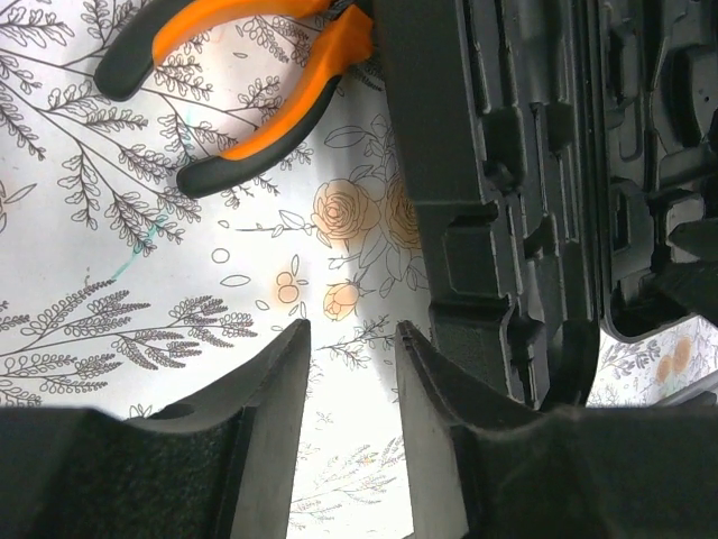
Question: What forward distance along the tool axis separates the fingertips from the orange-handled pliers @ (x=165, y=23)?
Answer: about 5.4 cm

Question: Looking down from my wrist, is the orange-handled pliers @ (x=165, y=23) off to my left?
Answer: yes

